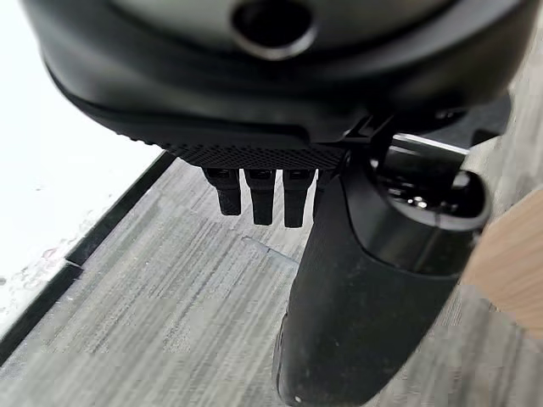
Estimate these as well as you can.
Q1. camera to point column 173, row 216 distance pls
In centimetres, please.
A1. 69.0 cm.

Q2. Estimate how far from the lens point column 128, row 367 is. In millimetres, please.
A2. 536 mm.

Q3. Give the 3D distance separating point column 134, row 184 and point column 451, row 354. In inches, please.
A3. 32.8 in.

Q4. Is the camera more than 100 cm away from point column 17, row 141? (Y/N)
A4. N.

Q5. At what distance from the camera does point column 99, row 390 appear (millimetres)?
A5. 522 mm.

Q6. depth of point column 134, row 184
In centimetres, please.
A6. 71.0 cm.

